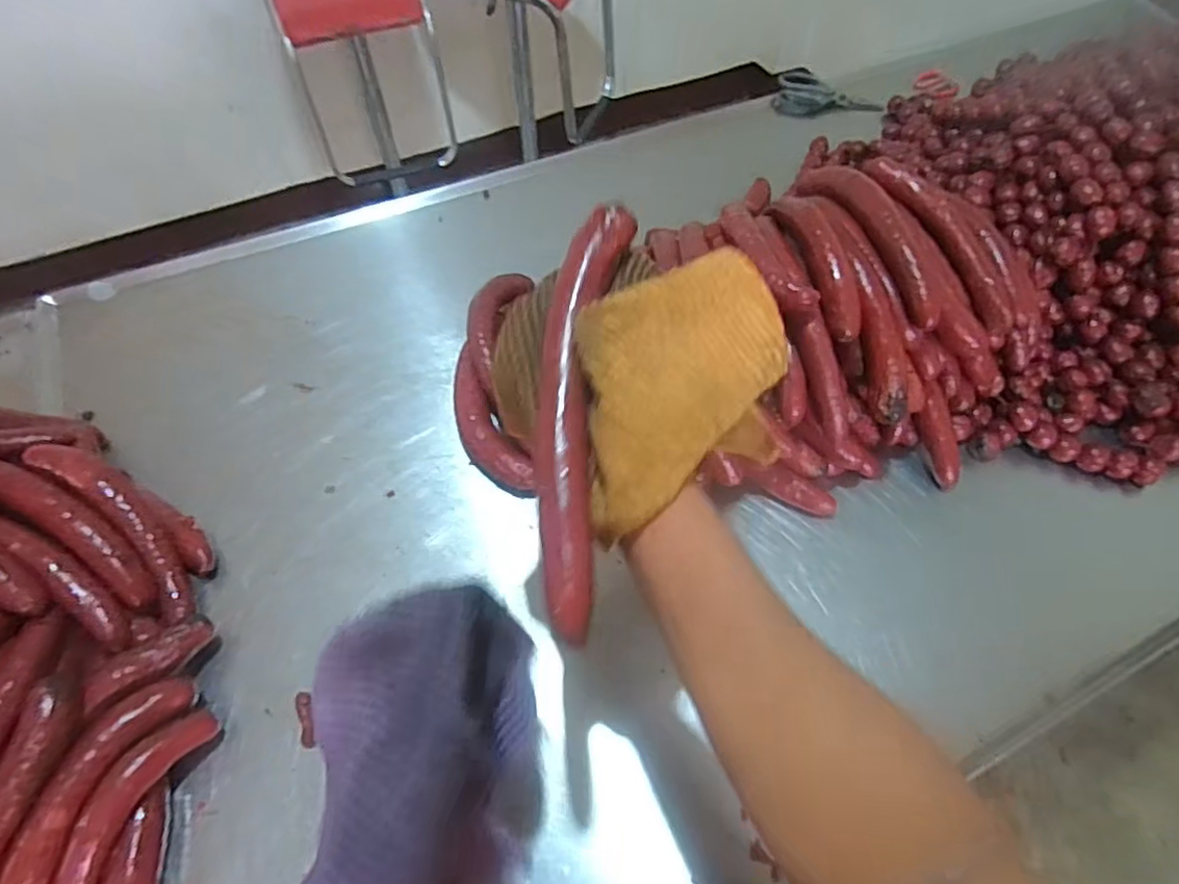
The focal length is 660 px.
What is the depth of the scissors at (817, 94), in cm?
126.4
